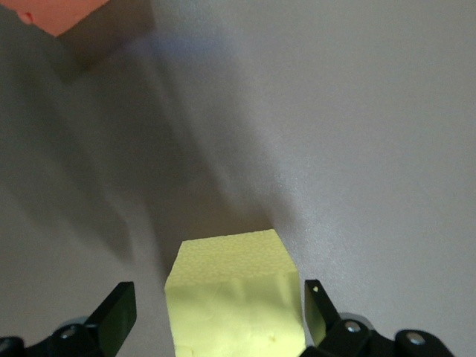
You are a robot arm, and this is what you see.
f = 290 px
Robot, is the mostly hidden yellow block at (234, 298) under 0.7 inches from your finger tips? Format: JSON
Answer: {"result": false}
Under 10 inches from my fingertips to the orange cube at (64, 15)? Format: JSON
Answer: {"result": true}
